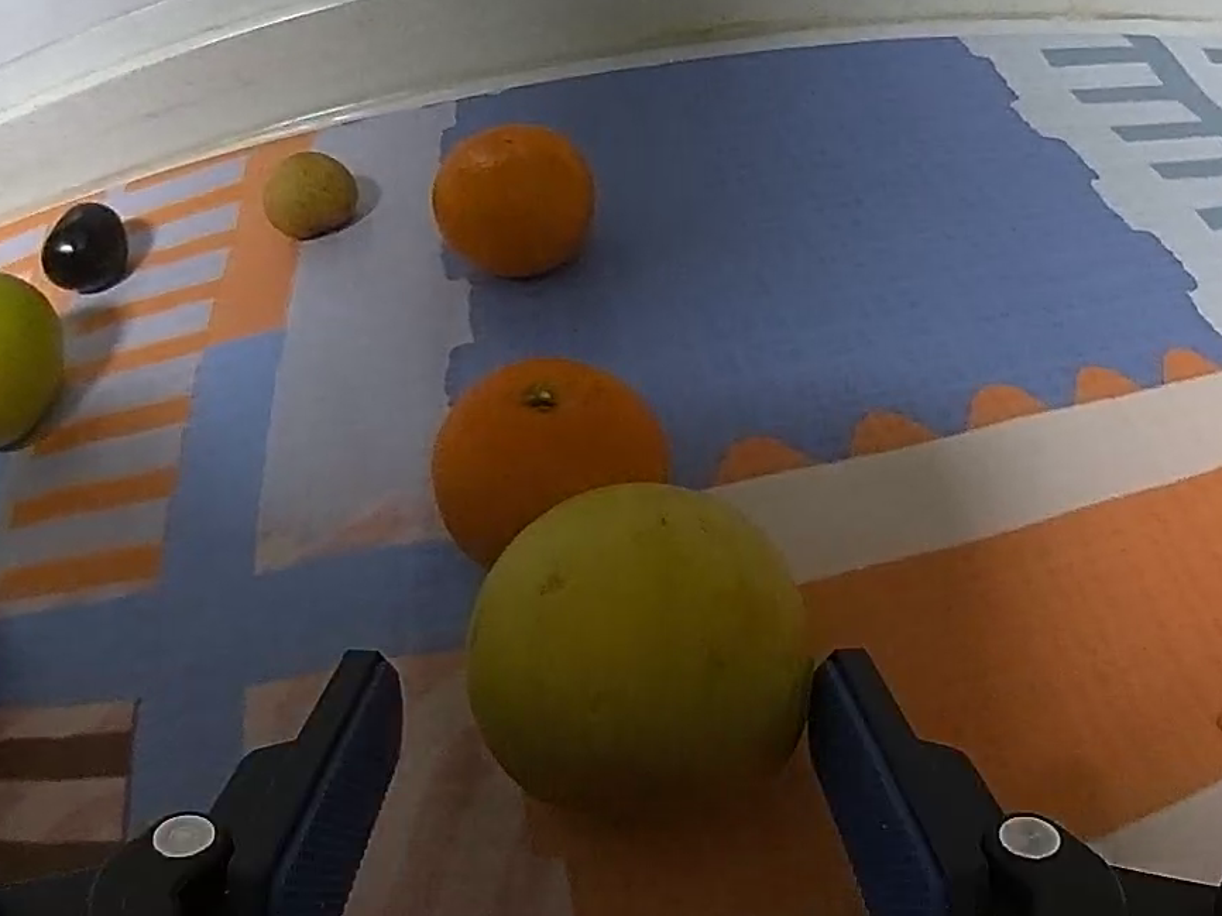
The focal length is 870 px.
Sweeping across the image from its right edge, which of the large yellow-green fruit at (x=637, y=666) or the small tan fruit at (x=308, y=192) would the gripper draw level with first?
The large yellow-green fruit
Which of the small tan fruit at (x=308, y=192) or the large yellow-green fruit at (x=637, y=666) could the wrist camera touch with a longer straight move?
The small tan fruit
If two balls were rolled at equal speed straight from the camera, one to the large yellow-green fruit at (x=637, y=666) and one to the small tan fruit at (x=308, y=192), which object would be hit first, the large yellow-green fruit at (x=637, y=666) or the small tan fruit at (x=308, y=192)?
The large yellow-green fruit
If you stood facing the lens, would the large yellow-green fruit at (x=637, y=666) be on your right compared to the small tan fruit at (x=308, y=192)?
No
